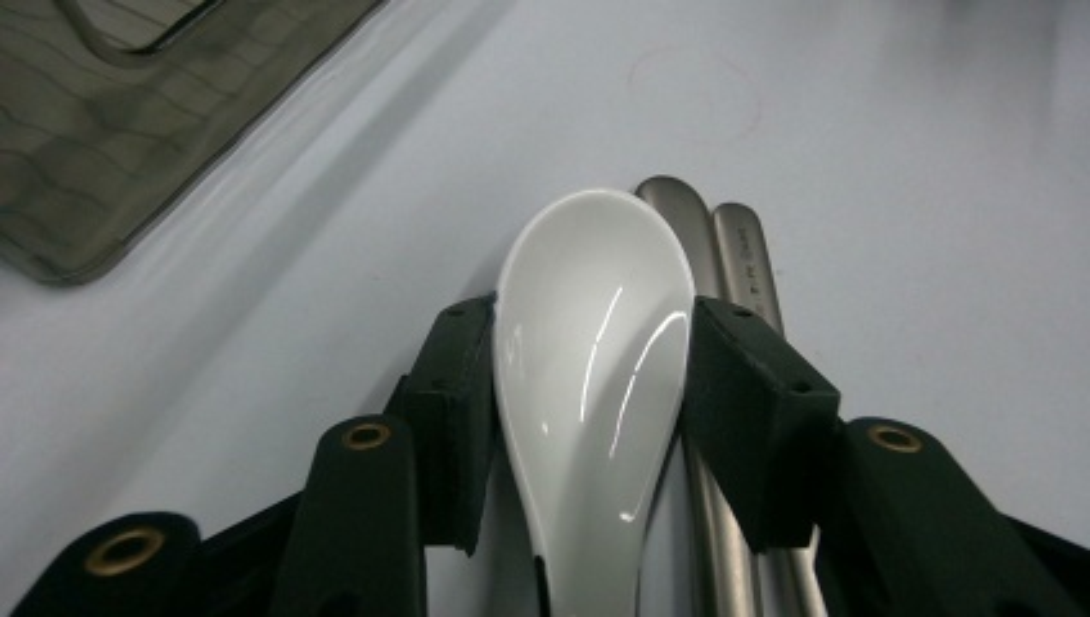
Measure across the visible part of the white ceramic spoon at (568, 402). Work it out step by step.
Actual span ≈ 3.1 cm
Edges: (497, 397), (676, 410)
Span in the image = √((676 - 497)² + (410 - 397)²) = 179 px
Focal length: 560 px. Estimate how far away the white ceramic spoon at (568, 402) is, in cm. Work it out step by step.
Distance from the camera = focal length × actual span / span in the image = 560 × 3.1 / 179 = 9.7 cm
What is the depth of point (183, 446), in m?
0.102
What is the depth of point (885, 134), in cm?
15.8
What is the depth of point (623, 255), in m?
0.100
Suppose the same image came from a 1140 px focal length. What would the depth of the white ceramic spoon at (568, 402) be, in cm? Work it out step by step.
Distance from the camera = focal length × actual span / span in the image = 1140 × 3.1 / 179 = 19.7 cm
